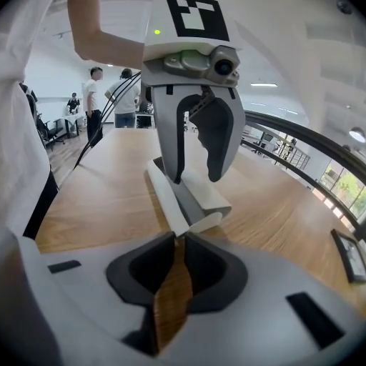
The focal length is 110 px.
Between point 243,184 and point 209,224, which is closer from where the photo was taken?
point 209,224

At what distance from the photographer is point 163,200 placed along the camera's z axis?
140 millimetres

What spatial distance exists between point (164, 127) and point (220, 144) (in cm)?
7.1

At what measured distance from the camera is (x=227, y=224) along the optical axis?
0.137 m

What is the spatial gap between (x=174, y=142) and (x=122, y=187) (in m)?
0.124

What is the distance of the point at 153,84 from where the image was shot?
7.0 centimetres

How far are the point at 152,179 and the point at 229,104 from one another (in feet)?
0.507

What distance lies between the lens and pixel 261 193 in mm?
214

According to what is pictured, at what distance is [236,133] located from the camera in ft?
0.352

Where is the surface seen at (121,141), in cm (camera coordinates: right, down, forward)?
(-22.6, -15.0, 34.3)

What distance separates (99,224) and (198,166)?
25.5 centimetres

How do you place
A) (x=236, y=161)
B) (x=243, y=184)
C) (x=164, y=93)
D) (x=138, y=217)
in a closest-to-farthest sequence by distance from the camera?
(x=164, y=93)
(x=138, y=217)
(x=243, y=184)
(x=236, y=161)

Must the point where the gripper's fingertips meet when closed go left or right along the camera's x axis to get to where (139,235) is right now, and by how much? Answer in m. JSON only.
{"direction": "left", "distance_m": 0.035}

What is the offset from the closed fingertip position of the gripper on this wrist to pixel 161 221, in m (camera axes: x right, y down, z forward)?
(-0.016, -0.003, 0.015)

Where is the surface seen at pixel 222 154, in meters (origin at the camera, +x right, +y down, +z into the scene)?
(0.044, -0.032, 0.113)

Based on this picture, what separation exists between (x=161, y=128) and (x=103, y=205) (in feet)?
0.411

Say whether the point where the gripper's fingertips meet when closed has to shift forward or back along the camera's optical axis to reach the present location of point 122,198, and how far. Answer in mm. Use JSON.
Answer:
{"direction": "forward", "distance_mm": 32}

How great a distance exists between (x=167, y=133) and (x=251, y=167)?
375 millimetres

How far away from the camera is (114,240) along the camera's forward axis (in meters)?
0.090

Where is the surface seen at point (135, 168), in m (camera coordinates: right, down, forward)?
(-0.101, -0.031, 0.214)

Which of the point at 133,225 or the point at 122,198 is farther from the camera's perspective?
the point at 122,198

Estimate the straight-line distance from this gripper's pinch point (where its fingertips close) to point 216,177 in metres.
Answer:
0.075

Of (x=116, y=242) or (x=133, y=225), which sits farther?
(x=133, y=225)

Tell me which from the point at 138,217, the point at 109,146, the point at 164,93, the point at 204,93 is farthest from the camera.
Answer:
the point at 109,146

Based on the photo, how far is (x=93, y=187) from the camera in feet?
0.476

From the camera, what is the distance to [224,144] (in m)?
0.111

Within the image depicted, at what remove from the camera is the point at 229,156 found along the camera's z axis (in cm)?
11.2
